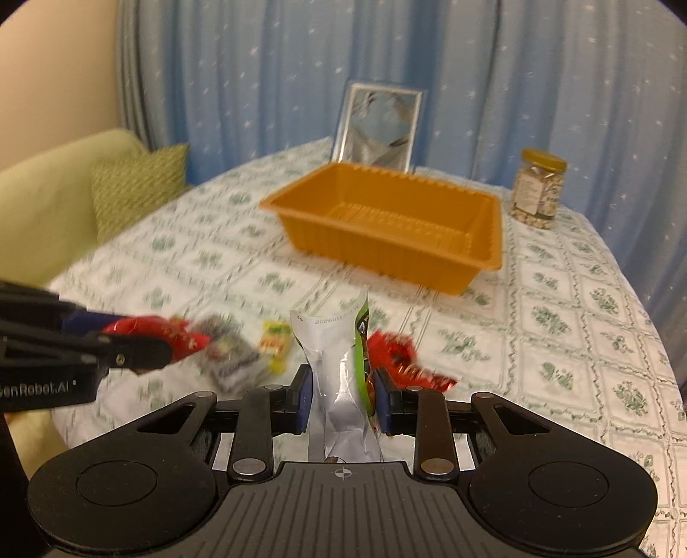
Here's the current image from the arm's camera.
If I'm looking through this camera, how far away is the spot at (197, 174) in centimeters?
117.7 cm
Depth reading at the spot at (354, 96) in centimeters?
57.4 cm
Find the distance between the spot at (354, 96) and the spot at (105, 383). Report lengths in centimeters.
64.9 cm
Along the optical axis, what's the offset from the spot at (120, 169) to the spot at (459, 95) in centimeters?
-20.7 cm
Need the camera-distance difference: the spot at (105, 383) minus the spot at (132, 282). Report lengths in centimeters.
-11.4 cm
